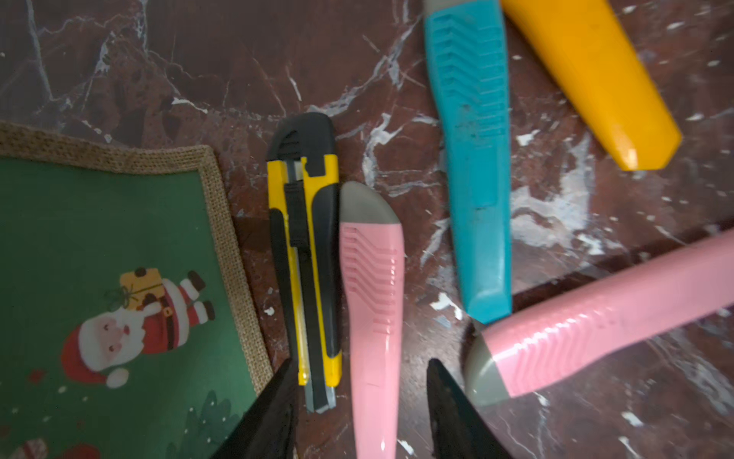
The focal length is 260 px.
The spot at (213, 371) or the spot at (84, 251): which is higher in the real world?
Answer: The spot at (84, 251)
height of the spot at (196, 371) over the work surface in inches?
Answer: 1.1 inches
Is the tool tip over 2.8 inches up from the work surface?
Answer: No
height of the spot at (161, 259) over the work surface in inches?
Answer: 1.1 inches
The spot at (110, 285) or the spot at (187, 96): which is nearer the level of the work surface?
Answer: The spot at (187, 96)
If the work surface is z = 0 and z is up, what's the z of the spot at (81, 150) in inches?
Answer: 2.0 inches
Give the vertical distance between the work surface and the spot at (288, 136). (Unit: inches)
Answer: 0.7 inches
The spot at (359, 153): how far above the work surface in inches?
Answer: 0.0 inches
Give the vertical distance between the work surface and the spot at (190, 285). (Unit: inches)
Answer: 0.7 inches
